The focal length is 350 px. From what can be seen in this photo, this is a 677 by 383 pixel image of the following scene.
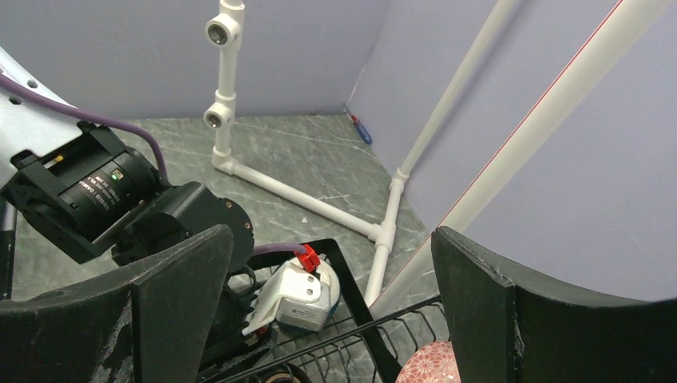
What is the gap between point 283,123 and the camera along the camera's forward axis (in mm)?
872

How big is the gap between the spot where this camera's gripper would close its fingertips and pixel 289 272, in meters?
0.168

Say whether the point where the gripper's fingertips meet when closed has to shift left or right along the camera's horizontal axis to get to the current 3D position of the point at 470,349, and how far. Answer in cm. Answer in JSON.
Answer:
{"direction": "right", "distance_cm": 4.4}

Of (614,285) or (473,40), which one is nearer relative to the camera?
(614,285)

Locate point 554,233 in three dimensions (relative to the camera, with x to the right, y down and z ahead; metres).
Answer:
(0.344, 0.072, 0.565)

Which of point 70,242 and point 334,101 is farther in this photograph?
point 334,101

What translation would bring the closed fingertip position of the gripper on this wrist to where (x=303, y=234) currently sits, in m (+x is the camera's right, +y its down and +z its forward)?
(-0.073, 0.068, 0.513)

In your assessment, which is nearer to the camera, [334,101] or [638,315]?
[638,315]

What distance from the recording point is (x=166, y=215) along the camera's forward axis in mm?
225

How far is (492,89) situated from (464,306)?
0.608m

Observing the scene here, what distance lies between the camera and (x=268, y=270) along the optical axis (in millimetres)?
567

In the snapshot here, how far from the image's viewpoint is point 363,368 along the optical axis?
20.82 inches

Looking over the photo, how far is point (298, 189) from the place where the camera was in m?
0.738

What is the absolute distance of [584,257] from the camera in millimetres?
530

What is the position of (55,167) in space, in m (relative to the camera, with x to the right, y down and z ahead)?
(-0.203, -0.015, 0.240)

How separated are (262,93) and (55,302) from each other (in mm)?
827

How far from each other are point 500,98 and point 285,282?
52.1 cm

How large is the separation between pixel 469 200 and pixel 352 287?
10.75 inches

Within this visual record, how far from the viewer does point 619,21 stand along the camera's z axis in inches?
8.63

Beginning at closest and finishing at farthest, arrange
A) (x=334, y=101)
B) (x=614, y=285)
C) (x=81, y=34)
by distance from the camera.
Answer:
(x=614, y=285)
(x=81, y=34)
(x=334, y=101)

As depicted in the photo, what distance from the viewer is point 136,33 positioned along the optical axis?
0.622 m

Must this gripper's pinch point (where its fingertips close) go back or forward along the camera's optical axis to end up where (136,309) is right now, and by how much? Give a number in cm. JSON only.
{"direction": "back", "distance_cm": 6.7}

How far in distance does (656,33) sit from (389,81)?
1.672 feet

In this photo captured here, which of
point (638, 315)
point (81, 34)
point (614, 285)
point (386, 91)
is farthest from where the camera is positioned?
point (386, 91)

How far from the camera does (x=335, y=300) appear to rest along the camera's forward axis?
0.505 metres

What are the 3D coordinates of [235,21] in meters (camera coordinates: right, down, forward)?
(-0.152, -0.234, 0.481)
